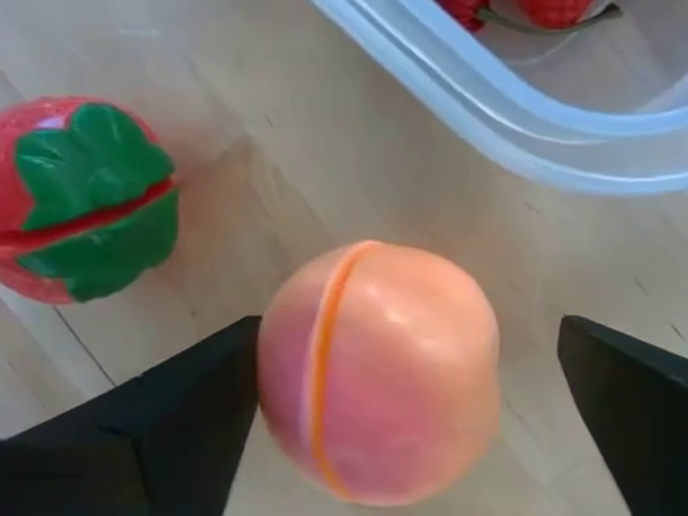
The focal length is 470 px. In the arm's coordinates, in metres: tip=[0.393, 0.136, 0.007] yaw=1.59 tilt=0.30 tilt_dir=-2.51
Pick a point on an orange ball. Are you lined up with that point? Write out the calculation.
Orange ball: pixel (379, 356)
Spot straight below the gripper: (426, 335)
Offset right in the picture ≈ -0.006 m
Offset up in the picture ≈ 0.003 m
Picture right, in the arm's axes = (cos(yaw), sin(yaw)) = (cos(1.59), sin(1.59)) = (-0.019, 1.000)
Picture up, in the arm's axes = (-sin(yaw), cos(yaw)) = (-1.000, -0.019)
Move = offset right × picture right + offset up × picture up = -0.006 × (-0.019, 1.000) + 0.003 × (-1.000, -0.019) = (-0.003, -0.006) m
New position = tip + move = (0.393, 0.136) + (-0.003, -0.006) = (0.390, 0.130) m
Distance to move = √((-0.003)² + (-0.006)²) = 0.007 m
Lined up (within 0.02 m)? 0.007 < 0.02, so yes
